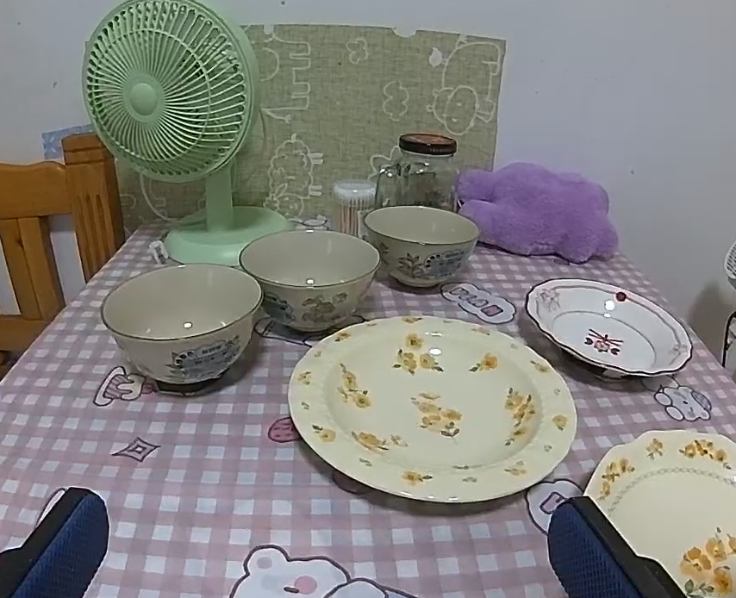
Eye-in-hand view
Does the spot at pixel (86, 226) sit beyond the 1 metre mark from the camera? no
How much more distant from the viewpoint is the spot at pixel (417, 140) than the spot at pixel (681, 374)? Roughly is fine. 0.17 metres
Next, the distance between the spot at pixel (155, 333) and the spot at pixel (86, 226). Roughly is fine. 0.43 metres
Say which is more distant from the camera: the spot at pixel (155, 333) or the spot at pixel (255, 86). the spot at pixel (255, 86)
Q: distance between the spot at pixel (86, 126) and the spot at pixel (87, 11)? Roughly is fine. 0.18 metres
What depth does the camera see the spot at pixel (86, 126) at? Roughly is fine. 0.69 metres
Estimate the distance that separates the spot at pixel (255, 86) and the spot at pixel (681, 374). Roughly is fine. 0.51 metres
